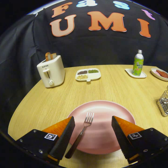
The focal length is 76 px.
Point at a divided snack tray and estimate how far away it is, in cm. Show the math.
Position in the image: (88, 74)
Opposite edges: (75, 76), (100, 73)
Apparent span = √((100 - 75)² + (76 - 73)²) = 25 px
Actual span ≈ 16.6 cm
Distance from the camera = focal length × actual span / apparent span = 76 × 16.6 / 25 = 50.5 cm
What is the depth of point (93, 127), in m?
0.198
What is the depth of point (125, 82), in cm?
40.7
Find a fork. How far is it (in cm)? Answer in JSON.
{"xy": [82, 130], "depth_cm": 18.3}
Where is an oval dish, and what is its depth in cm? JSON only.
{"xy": [155, 72], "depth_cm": 43.8}
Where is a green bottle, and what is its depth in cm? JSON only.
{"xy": [138, 63], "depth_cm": 39.9}
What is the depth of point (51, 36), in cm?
54.2
